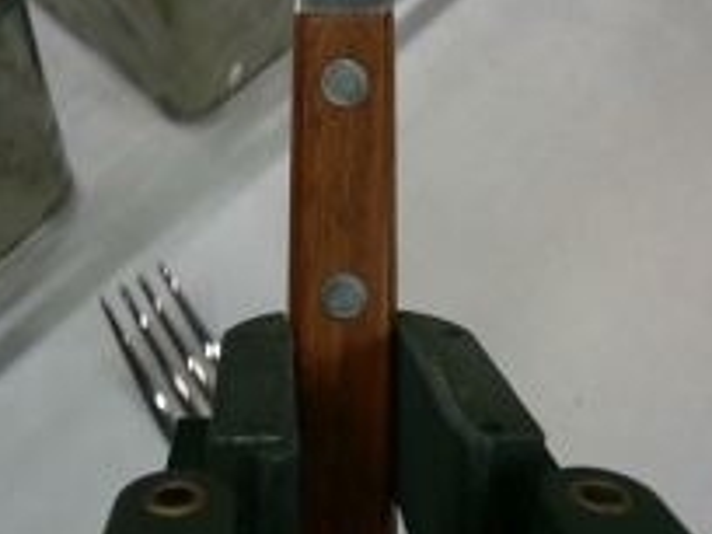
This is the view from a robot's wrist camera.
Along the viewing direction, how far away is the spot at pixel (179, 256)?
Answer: 20.3 cm
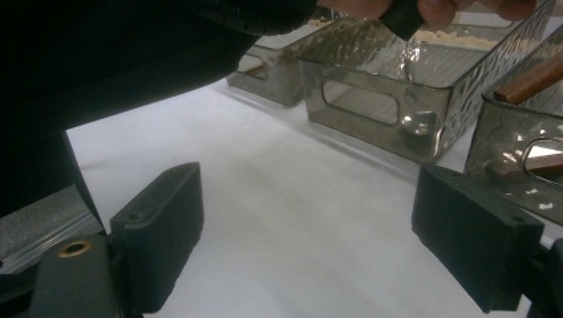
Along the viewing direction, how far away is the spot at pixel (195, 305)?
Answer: 19.4 cm
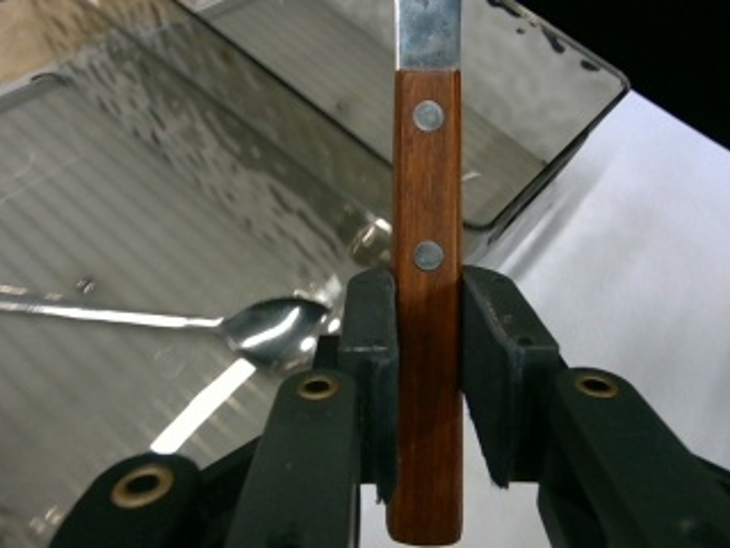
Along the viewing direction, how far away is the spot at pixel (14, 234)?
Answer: 24.1 cm
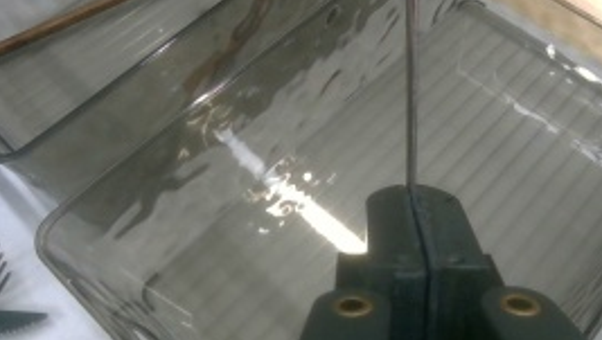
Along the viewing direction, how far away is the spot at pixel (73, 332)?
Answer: 23.4 cm
